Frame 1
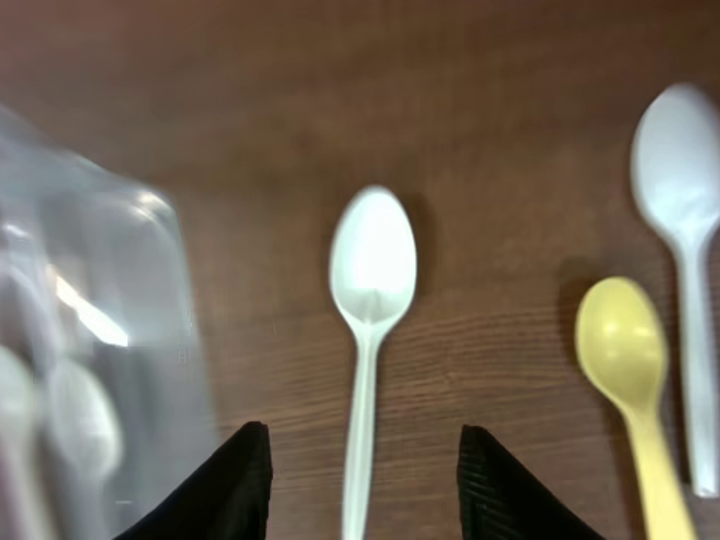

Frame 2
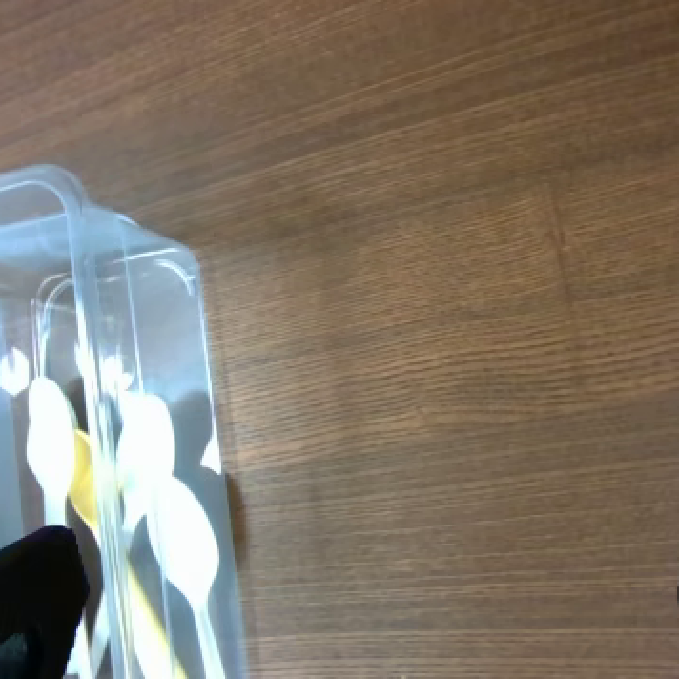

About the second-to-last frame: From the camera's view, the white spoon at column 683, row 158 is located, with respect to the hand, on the right.
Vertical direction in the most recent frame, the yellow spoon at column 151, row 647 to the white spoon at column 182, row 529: up.
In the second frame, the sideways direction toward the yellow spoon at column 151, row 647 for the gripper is left.
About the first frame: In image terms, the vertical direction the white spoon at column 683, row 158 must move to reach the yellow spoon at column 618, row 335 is down.
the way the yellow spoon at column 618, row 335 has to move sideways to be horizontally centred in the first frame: left.
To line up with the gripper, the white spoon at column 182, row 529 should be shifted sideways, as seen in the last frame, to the right.
